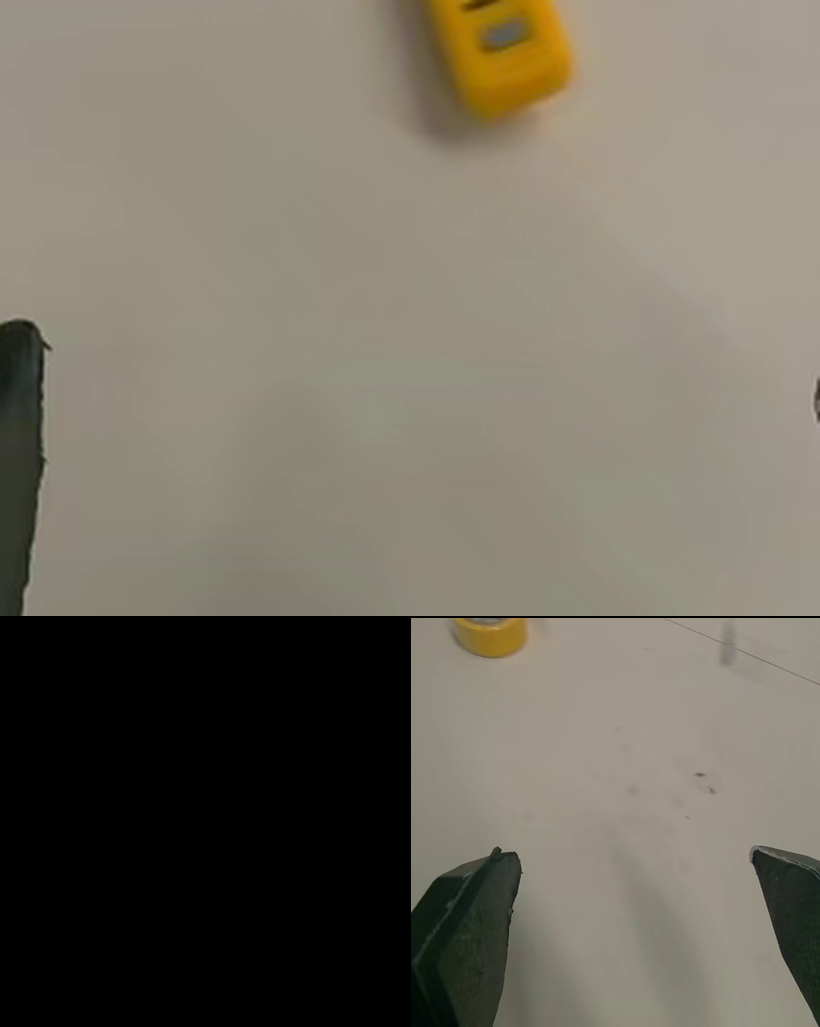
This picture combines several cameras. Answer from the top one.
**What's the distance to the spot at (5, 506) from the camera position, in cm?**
about 8.5 centimeters

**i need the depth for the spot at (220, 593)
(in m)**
about 0.142 meters

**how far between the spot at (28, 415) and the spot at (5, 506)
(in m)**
about 0.010 meters

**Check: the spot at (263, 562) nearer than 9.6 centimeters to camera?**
no

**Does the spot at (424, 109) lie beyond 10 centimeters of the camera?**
yes

